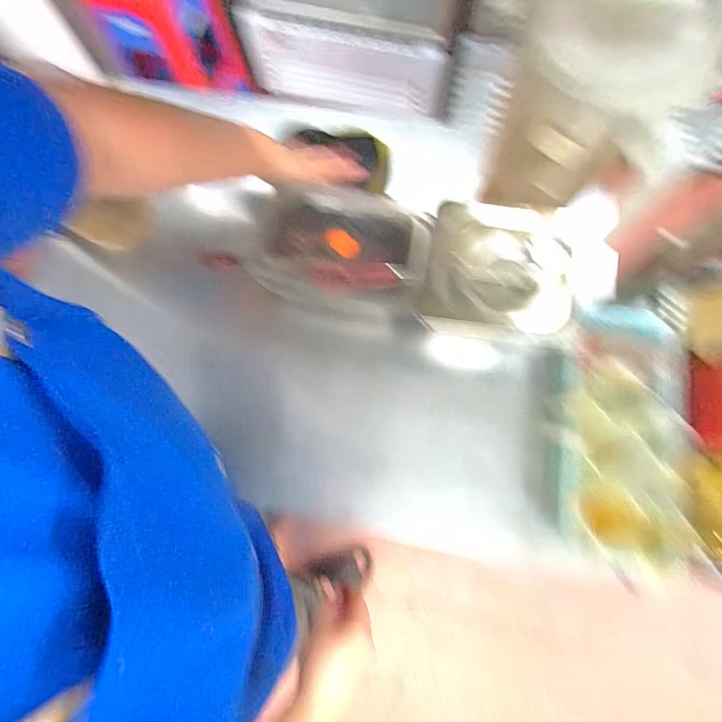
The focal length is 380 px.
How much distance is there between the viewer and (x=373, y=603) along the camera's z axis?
1178 mm

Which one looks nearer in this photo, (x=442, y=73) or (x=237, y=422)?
(x=237, y=422)

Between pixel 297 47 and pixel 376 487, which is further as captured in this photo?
pixel 297 47

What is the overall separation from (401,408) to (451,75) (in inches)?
50.10

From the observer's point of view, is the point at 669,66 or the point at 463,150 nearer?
the point at 669,66

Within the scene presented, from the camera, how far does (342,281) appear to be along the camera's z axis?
1.446ft

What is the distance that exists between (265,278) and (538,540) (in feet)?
2.50

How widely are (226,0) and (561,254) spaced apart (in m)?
1.59

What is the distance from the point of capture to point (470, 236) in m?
0.44

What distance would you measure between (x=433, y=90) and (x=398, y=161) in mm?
306

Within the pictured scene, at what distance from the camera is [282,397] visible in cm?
90.5

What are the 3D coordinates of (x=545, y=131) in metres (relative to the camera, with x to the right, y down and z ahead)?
(0.180, -0.224, 0.368)

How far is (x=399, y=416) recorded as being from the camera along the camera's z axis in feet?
2.93

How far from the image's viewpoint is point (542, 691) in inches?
45.78

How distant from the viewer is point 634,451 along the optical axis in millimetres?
419

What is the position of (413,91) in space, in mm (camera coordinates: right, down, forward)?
(205, -1050, 1468)

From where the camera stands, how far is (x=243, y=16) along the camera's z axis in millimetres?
1343

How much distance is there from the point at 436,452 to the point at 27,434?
79.3cm

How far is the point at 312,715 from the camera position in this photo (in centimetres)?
35.6

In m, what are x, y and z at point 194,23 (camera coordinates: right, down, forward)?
(-0.567, -1.148, 1.283)

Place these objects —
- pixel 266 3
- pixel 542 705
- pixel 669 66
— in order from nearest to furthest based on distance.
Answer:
1. pixel 669 66
2. pixel 542 705
3. pixel 266 3

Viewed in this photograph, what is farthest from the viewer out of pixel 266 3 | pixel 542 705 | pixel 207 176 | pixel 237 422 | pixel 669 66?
pixel 266 3

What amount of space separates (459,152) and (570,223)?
1.37 meters
